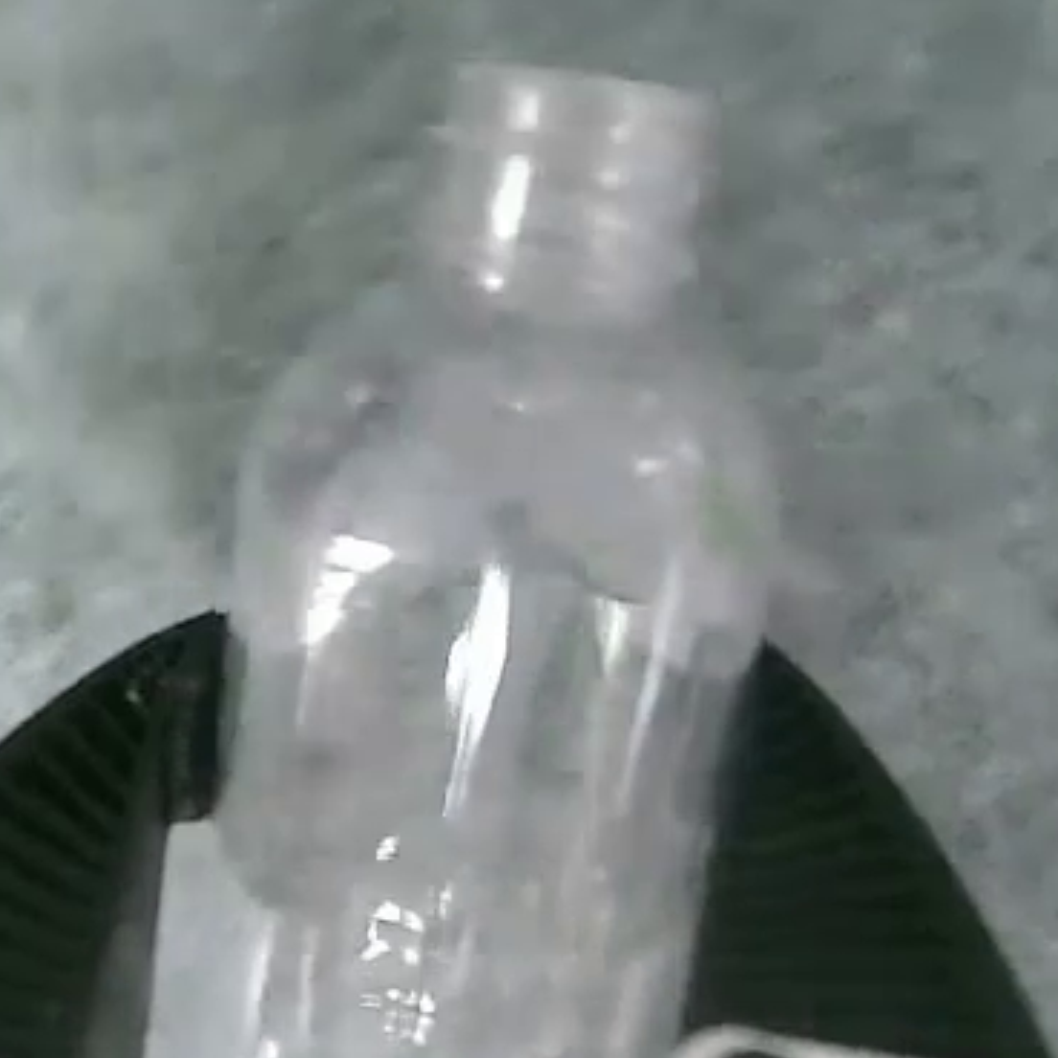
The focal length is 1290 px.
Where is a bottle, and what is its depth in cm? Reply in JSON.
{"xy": [504, 547], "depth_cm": 12.1}
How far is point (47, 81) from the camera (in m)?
0.121
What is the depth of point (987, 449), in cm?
12.3
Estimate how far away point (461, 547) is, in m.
0.122
